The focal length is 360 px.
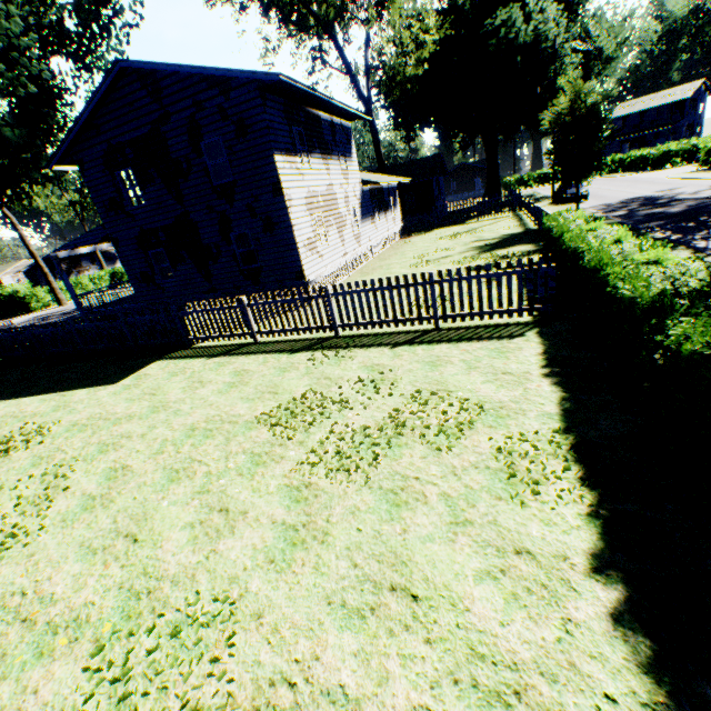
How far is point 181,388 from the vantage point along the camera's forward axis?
32.7ft

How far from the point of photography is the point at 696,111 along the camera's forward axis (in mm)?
58094

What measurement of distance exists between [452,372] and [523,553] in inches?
167

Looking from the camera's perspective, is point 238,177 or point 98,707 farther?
point 238,177

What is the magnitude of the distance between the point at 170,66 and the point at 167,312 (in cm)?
878

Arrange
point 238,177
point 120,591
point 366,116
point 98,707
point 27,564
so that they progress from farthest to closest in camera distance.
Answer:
point 366,116 > point 238,177 > point 27,564 > point 120,591 > point 98,707

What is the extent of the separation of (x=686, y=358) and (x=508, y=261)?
552cm

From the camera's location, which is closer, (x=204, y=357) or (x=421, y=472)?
(x=421, y=472)

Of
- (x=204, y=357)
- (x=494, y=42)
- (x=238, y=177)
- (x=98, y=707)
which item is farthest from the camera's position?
(x=494, y=42)

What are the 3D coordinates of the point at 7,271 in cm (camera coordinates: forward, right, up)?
(6800, -6662, 1604)

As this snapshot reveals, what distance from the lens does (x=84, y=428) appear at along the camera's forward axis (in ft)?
29.0

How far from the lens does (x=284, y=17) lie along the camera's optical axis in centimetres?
3003

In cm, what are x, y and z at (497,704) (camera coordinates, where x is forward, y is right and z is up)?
(274, 109, -269)

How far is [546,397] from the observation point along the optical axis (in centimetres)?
617

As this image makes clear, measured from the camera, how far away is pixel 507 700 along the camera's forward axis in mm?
2746

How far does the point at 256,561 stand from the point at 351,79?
38076 millimetres

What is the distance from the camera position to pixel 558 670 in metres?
2.85

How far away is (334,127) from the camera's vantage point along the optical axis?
62.5ft

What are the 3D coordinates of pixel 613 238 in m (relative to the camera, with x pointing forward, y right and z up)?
(8.56, 6.22, 2.82)

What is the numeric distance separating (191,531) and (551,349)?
296 inches

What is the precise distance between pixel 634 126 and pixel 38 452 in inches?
3401

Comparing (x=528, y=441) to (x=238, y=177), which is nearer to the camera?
(x=528, y=441)

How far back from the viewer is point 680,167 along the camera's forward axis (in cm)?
3981
